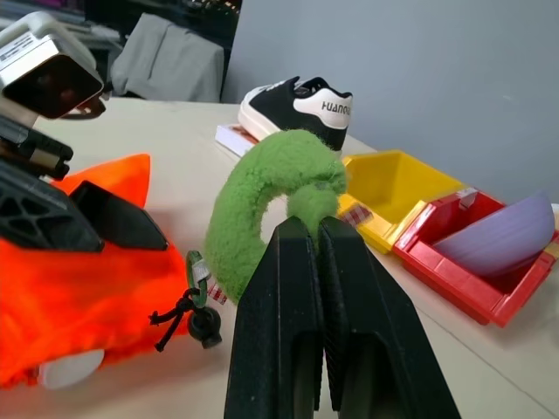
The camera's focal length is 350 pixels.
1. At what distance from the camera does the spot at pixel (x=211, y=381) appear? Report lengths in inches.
about 8.2 inches
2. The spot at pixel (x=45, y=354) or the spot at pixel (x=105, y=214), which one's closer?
the spot at pixel (x=45, y=354)
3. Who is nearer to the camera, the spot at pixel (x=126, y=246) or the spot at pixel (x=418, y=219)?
the spot at pixel (x=126, y=246)
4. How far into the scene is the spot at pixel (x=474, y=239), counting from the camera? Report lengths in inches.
about 13.6 inches
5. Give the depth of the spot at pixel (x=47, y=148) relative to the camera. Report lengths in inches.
about 7.2 inches
